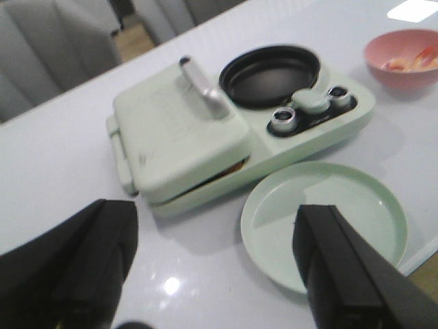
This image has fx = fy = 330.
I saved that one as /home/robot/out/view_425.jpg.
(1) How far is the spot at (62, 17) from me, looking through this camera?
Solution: About 111.4 cm
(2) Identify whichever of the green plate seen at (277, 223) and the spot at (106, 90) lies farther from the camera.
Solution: The spot at (106, 90)
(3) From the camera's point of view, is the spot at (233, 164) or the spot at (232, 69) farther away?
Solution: The spot at (232, 69)
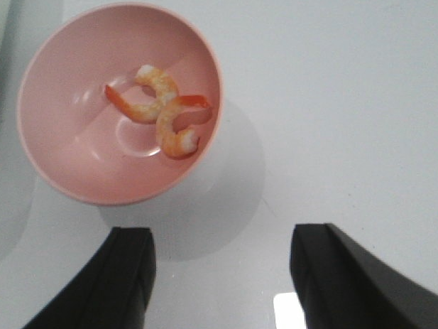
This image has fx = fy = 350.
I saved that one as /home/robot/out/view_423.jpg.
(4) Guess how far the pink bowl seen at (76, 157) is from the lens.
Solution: About 25.3 cm
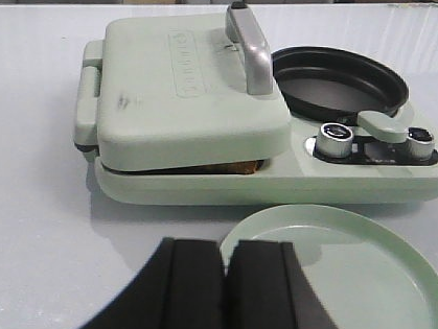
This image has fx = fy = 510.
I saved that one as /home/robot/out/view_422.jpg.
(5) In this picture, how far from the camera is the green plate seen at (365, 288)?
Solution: About 41.5 cm
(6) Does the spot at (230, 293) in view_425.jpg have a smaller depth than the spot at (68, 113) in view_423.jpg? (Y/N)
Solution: N
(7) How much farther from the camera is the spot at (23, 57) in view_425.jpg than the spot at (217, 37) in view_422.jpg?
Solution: 59.6 cm
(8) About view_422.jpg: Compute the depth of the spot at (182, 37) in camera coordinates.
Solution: About 53.9 cm
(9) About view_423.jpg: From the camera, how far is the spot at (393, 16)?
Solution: About 28.0 cm
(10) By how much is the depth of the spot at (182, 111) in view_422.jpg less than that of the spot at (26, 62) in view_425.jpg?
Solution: 72.1 cm
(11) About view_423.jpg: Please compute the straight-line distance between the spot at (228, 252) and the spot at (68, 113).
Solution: About 15.4 cm
